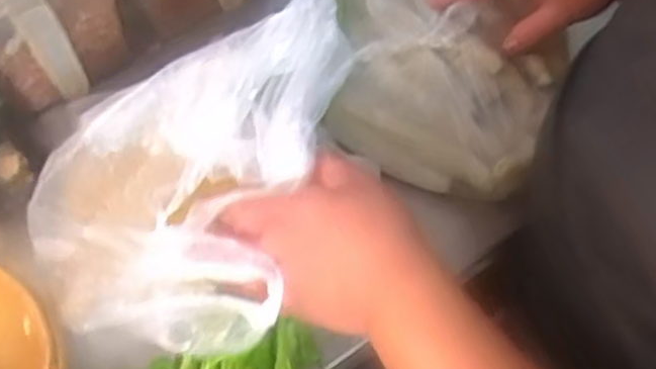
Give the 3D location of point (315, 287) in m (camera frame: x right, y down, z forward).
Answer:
(-0.007, 0.060, 0.457)

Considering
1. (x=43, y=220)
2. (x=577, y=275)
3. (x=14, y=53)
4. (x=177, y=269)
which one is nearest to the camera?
(x=577, y=275)

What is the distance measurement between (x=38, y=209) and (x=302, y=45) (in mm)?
221

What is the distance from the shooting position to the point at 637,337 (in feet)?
1.19

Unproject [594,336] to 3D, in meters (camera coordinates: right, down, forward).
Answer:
(0.140, 0.080, 0.412)

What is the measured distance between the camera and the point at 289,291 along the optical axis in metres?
0.46

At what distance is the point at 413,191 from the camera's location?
0.65 metres

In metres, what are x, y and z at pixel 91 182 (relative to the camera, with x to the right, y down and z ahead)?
(-0.165, -0.001, 0.556)

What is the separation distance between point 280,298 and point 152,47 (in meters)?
0.37

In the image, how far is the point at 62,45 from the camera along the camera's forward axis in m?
0.61

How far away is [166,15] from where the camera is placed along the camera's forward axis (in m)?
0.75

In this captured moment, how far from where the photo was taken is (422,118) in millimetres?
636

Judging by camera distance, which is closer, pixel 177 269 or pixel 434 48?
pixel 177 269

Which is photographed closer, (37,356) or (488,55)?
(37,356)

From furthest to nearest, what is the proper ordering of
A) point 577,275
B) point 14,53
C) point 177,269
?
point 14,53 > point 177,269 > point 577,275

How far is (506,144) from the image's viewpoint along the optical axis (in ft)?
2.06

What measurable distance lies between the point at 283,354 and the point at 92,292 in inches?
5.49

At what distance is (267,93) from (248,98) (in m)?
0.03

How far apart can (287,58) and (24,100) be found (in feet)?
0.98

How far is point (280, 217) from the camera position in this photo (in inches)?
18.11

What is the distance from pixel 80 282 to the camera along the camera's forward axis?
1.816 ft

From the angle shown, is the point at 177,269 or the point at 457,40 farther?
the point at 457,40

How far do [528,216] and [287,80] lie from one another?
0.25 metres
